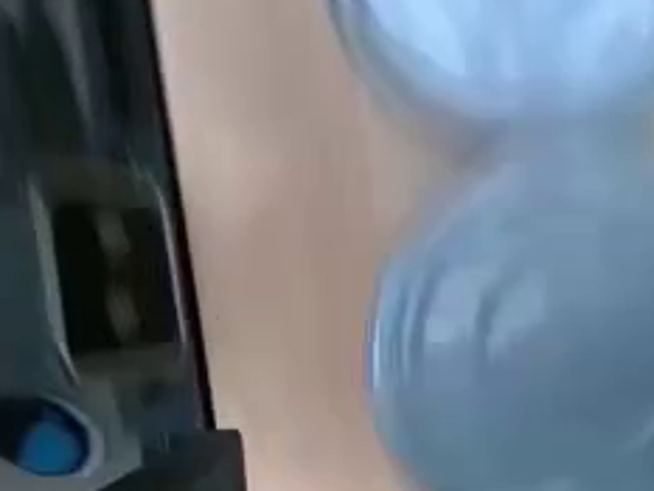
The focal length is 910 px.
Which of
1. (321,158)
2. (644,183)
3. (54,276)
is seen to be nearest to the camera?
(644,183)

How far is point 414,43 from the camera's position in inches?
7.48

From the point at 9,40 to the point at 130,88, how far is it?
0.037 meters

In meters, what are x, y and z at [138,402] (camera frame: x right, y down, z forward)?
(-0.049, 0.042, 0.245)

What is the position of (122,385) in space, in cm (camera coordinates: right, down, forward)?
(-4.5, 3.2, 20.8)

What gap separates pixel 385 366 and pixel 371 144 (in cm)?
6.2

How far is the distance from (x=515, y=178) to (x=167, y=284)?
0.302ft

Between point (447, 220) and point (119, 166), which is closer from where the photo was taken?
point (447, 220)

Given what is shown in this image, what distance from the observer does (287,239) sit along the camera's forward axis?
0.769 ft

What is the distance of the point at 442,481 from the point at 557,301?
0.044 meters

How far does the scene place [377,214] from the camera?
226 mm

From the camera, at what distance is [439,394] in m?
0.185

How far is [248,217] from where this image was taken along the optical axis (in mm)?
238

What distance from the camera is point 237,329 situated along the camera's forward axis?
0.239 meters

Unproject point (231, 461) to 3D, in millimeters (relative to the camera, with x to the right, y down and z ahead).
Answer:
(-10, 24, 100)

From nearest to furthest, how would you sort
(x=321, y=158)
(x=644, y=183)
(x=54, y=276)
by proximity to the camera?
(x=644, y=183) → (x=54, y=276) → (x=321, y=158)

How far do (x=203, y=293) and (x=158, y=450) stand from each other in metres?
0.043

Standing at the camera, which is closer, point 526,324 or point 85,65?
point 526,324

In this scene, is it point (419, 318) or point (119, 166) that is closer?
point (419, 318)

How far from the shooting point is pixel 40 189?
20.0 centimetres

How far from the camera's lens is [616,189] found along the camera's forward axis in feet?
0.572

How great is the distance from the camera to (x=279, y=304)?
235 millimetres

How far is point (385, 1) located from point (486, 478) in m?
0.100
